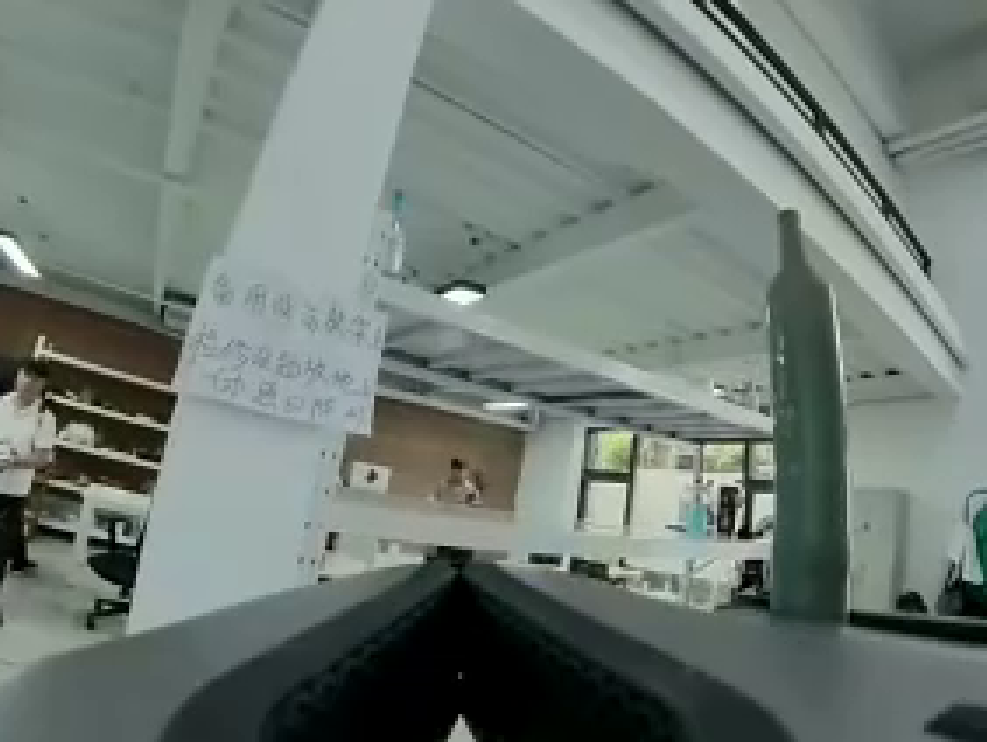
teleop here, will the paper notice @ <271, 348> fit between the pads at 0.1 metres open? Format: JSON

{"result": false}

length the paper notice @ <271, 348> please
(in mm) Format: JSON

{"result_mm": 274}

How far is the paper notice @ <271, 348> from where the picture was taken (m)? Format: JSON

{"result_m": 0.734}

